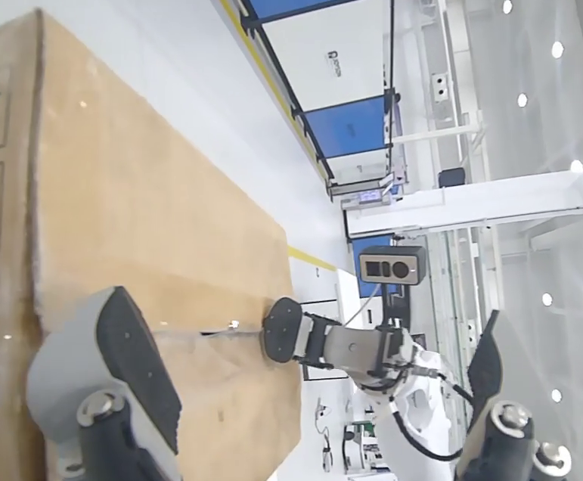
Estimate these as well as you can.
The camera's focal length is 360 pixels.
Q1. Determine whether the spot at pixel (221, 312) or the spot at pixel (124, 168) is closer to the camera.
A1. the spot at pixel (124, 168)

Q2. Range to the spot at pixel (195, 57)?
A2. 79.3 inches

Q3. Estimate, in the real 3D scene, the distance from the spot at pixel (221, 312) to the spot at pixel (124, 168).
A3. 4.5 inches

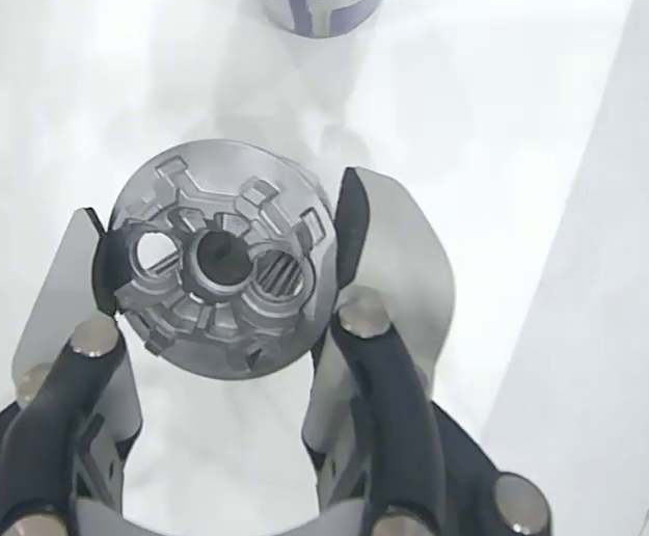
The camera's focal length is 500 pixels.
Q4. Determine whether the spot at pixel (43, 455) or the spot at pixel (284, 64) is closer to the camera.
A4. the spot at pixel (43, 455)

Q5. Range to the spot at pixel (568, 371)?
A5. 30.5 inches

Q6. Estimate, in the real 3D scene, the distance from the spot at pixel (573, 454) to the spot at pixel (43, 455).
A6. 34.2 inches

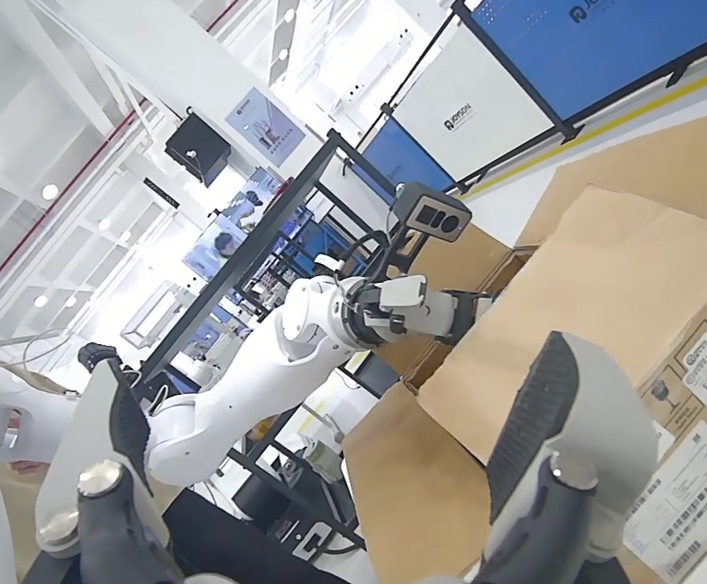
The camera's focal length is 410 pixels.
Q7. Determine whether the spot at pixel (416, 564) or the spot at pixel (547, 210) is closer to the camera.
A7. the spot at pixel (416, 564)

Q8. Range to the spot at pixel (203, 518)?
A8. 38.4 inches

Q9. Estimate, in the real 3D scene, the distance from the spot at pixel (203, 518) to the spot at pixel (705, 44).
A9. 116.5 inches

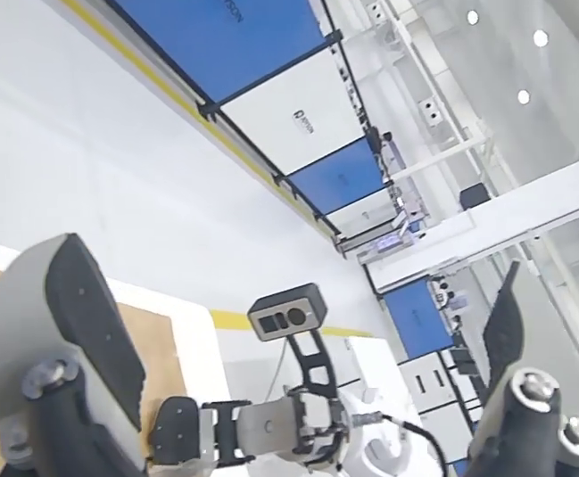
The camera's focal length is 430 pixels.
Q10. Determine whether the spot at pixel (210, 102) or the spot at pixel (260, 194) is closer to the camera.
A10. the spot at pixel (210, 102)

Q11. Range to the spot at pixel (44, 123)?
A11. 59.5 inches

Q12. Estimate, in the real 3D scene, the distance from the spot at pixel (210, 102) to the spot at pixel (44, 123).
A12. 62.8 inches

